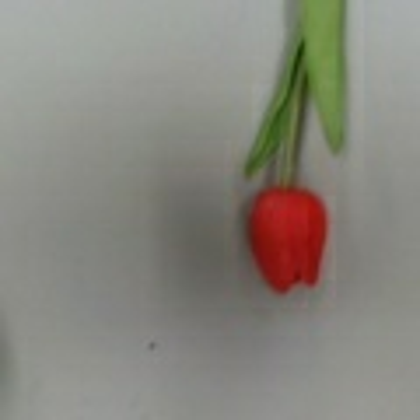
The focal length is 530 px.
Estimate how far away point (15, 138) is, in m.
0.241
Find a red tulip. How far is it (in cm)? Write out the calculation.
Position in the image: (288, 229)
Edges: (288, 190), (288, 288)
Size in pixels = 288 − 190 = 98 px
Real size ≈ 4.2 cm
Depth = focal length × real size ÷ size in pixels = 530 × 4.2 ÷ 98 = 22.7 cm
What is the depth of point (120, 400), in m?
0.268
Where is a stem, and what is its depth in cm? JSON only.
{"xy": [288, 173], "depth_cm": 23.1}
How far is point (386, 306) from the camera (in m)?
0.254
